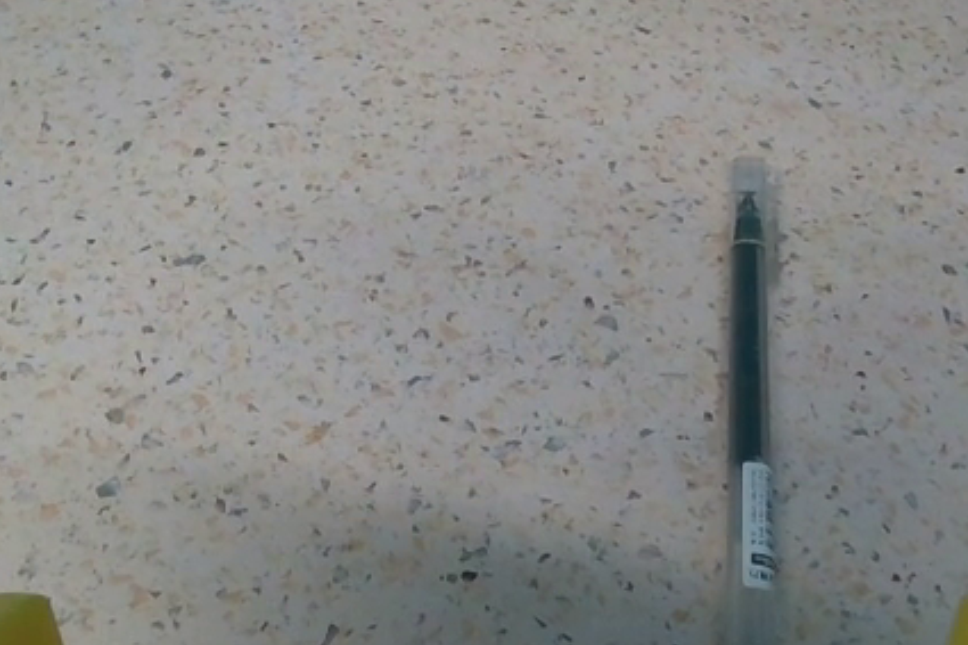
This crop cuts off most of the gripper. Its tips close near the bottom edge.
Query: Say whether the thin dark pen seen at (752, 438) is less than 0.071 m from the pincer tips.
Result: nope
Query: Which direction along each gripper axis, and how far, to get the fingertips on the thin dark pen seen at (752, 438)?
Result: right: 0.054 m, down: 0.036 m and forward: 0.089 m
